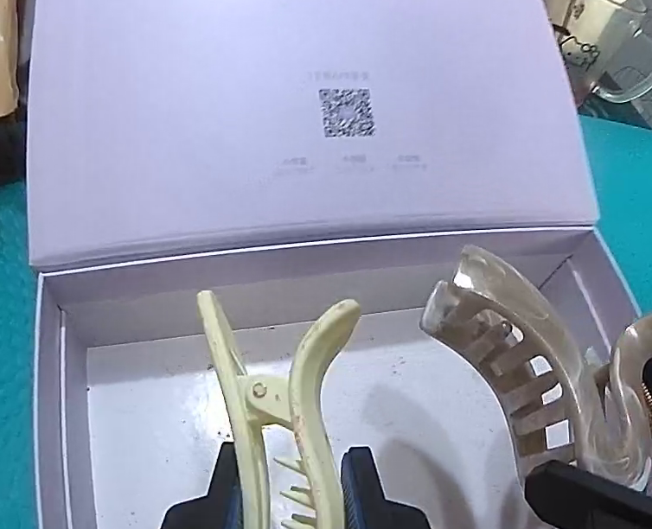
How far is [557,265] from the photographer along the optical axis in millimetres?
228

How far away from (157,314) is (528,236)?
14.6cm

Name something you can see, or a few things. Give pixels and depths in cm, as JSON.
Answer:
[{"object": "cream hair clip", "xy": [284, 428], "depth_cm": 10.7}, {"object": "open white box", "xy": [58, 428], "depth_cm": 14.3}]

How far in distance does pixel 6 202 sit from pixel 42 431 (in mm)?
137

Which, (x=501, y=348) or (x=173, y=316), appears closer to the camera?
(x=501, y=348)

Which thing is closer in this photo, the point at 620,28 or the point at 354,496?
the point at 354,496

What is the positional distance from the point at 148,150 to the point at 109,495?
121 millimetres

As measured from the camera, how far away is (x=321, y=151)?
17.8 cm

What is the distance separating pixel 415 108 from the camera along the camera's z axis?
0.19 m

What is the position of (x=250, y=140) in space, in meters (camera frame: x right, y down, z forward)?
(-0.025, -0.042, 0.172)

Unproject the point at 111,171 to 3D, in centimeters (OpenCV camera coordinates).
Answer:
(-6.8, -3.1, 16.0)

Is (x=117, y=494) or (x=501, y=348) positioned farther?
(x=117, y=494)

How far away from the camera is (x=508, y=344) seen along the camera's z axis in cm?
13.3

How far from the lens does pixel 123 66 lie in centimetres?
16.5

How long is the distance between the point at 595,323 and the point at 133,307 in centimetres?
18.8

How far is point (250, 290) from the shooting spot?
0.614ft

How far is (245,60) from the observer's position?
17.6 cm

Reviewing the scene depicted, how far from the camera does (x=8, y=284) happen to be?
0.659ft
